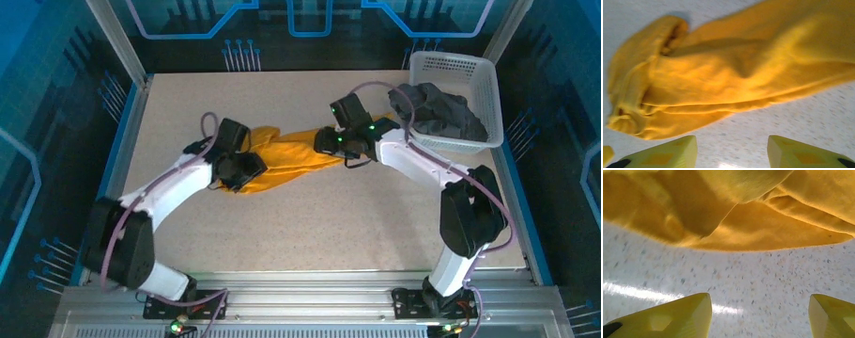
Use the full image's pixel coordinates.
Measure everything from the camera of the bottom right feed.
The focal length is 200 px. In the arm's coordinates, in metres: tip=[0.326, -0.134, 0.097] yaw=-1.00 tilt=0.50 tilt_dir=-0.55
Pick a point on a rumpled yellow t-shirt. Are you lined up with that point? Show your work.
Rumpled yellow t-shirt: at (762, 180)
Going straight down, the gripper lands at: (716, 248)
Offset right in the picture ~ 0.020 m
Offset up in the picture ~ 0.056 m
Picture right, in the arm's axes = (cos(yaw), sin(yaw)) = (cos(-1.00), sin(-1.00)) = (0.540, -0.841)
Picture up, in the arm's axes = (-sin(yaw), cos(yaw)) = (0.841, 0.540)
Move = offset right * picture right + offset up * picture up = 0.020 * (0.540, -0.841) + 0.056 * (0.841, 0.540) = (0.058, 0.013) m
Goal = tip + move = (0.326, -0.134) + (0.058, 0.013) = (0.384, -0.121) m
Distance to move = sqrt(0.058**2 + 0.013**2) = 0.059 m
Lined up (within 0.02 m)? 0.059 >= 0.02, so no
